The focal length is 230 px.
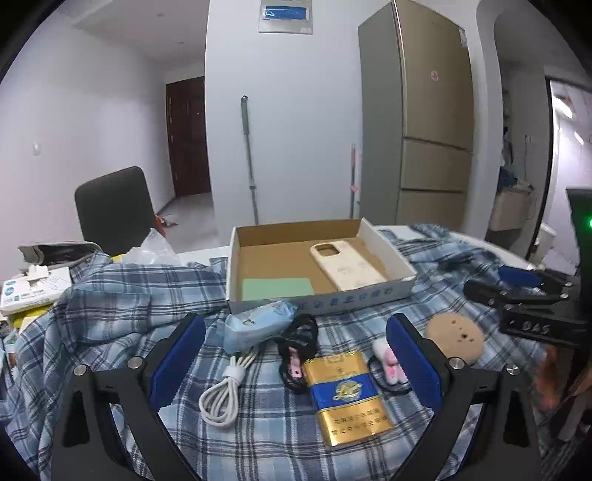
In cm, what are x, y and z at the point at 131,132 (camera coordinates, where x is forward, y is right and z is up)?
(196.1, -200.3, 143.2)

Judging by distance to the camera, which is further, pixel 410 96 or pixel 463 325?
pixel 410 96

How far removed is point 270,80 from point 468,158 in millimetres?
1196

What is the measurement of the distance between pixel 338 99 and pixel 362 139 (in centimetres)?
29.9

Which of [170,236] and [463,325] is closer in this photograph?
[463,325]

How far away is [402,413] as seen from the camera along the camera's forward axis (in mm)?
146

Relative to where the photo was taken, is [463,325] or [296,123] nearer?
[463,325]

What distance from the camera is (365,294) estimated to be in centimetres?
26.1

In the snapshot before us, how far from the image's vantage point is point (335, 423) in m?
0.13

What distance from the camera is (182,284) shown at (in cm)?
27.0

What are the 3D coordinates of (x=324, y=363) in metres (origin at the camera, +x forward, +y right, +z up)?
(0.182, 0.025, -0.100)

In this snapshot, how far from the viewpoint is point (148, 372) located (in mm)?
59

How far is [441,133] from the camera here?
0.83 metres

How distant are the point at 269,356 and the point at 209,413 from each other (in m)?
0.09

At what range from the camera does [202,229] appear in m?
2.38

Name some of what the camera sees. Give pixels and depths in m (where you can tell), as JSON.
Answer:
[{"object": "pale blue soft packet", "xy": [255, 326], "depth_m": 0.198}, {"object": "plastic bag", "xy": [152, 248], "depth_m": 0.336}, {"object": "pink-and-white bunny clip", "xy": [389, 363], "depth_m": 0.180}, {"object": "cream phone case", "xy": [348, 266], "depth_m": 0.336}, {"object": "cardboard box", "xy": [322, 296], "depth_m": 0.246}, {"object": "coiled white cable", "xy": [226, 392]}]

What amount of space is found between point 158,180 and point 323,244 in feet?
11.42

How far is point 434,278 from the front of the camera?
317 millimetres
